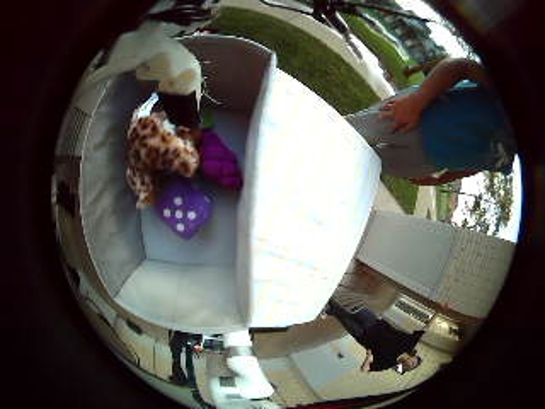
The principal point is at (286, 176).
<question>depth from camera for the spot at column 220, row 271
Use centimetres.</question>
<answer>20.9 centimetres</answer>
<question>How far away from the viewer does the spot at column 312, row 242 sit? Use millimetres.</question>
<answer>320 millimetres</answer>
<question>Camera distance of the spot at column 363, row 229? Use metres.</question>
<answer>0.409 metres</answer>
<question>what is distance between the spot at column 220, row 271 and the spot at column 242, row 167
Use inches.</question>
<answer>8.2 inches</answer>
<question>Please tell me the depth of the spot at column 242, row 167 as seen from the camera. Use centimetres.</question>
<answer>23.5 centimetres</answer>
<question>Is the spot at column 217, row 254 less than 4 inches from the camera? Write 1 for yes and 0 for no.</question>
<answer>0</answer>
